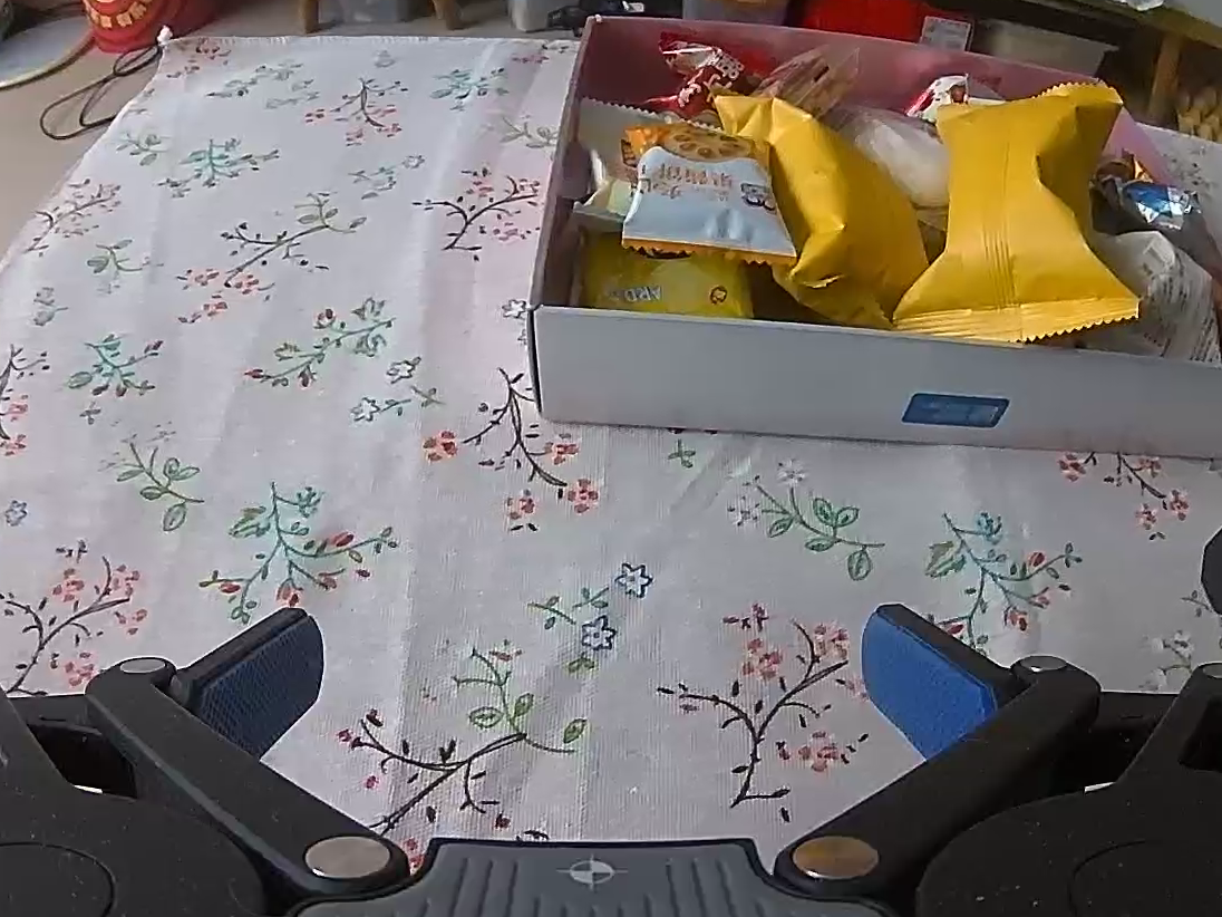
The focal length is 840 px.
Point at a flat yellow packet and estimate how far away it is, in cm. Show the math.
Position in the image: (666, 287)
Endpoints: (579, 268), (750, 284)
Size in the image = √((750 - 579)² + (284 - 268)²) = 172 px
Actual size ≈ 5.4 cm
Distance = focal length × actual size / size in the image = 840 × 5.4 / 172 = 26.4 cm
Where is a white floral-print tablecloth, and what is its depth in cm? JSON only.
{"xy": [236, 359], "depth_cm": 26.8}
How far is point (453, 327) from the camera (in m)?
0.278
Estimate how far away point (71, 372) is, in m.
0.263
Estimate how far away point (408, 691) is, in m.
0.199
